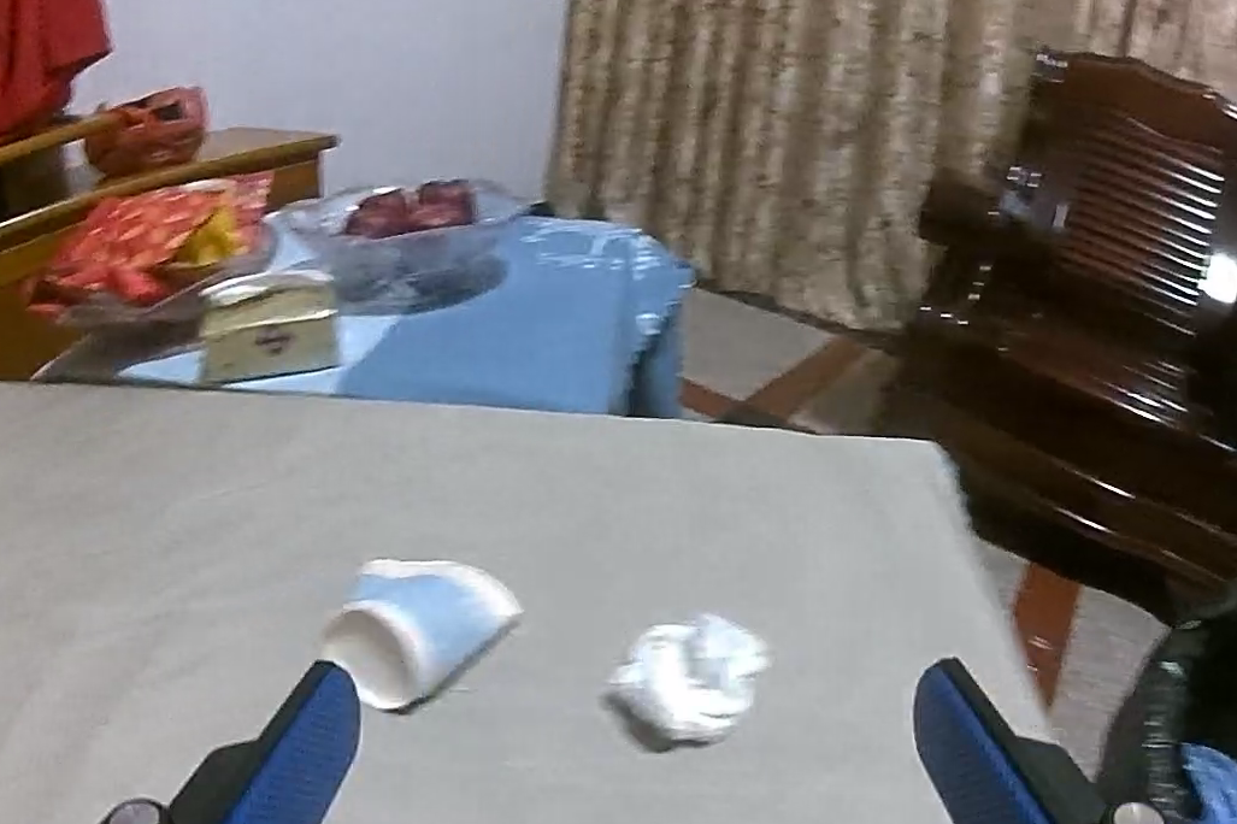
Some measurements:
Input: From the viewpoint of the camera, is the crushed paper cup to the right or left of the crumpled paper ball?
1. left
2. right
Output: 1.
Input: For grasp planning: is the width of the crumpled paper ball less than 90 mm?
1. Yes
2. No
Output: 1.
